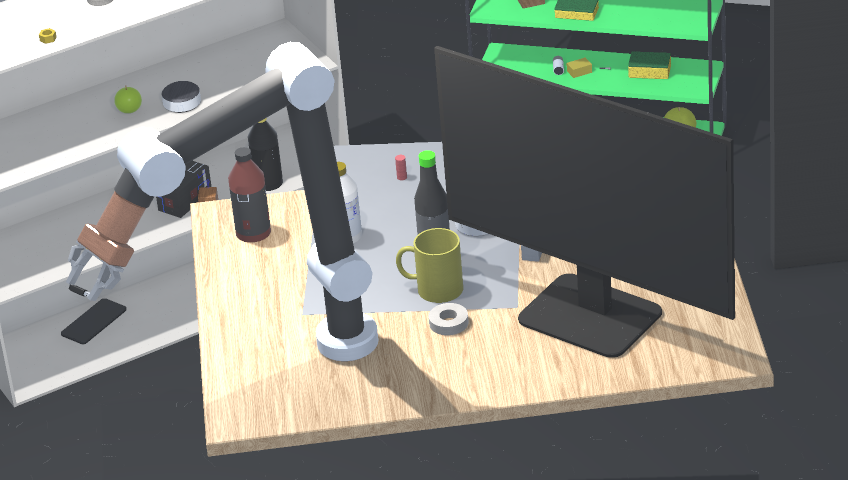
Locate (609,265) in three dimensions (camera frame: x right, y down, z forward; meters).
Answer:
(0.325, 0.045, 4.974)

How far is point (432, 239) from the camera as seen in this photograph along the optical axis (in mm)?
5162

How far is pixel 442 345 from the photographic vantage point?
5.045 m

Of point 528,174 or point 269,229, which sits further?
point 269,229

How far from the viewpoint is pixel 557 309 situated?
5089 millimetres

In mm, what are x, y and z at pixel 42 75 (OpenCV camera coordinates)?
(-853, -368, 6346)

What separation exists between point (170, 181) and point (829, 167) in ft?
7.427

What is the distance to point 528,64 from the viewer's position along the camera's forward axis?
23.226 ft

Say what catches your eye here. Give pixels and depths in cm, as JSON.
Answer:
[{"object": "monitor", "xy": [589, 198], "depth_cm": 491.5}, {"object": "cylinder", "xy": [401, 167], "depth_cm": 545.6}]

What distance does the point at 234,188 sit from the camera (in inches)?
207.87

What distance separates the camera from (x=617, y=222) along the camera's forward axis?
490.5cm

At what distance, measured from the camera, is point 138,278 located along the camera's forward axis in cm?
676.7

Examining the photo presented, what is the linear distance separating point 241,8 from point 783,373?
1.492m

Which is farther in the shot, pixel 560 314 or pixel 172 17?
pixel 172 17

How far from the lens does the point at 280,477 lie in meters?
6.162

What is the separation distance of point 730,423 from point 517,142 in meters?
1.463

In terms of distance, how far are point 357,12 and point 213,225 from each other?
7.888 ft

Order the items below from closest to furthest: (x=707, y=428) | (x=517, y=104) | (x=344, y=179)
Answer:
1. (x=517, y=104)
2. (x=344, y=179)
3. (x=707, y=428)
